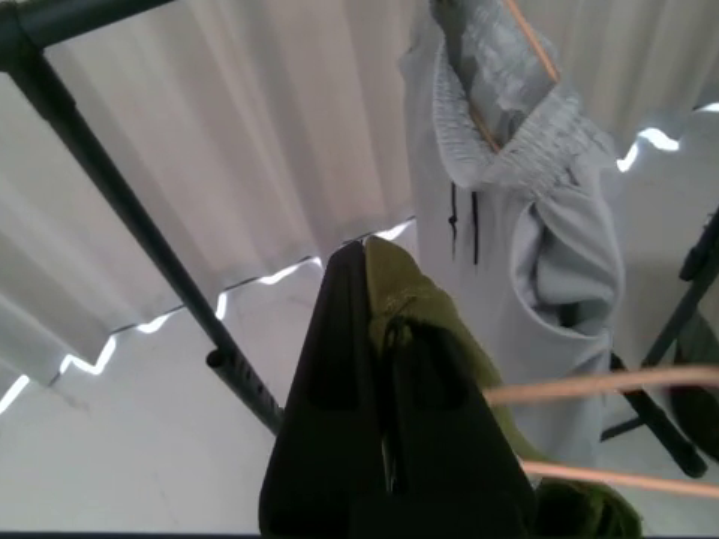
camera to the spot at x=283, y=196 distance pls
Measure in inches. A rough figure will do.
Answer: Its depth is about 54 inches.
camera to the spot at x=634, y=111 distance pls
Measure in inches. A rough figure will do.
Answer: Its depth is about 62 inches.
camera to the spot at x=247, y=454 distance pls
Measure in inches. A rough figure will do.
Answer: Its depth is about 49 inches.
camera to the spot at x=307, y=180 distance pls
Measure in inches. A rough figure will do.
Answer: Its depth is about 52 inches.
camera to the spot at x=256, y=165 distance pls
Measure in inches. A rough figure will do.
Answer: Its depth is about 50 inches.
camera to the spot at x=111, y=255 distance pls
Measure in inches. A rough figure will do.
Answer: Its depth is about 51 inches.
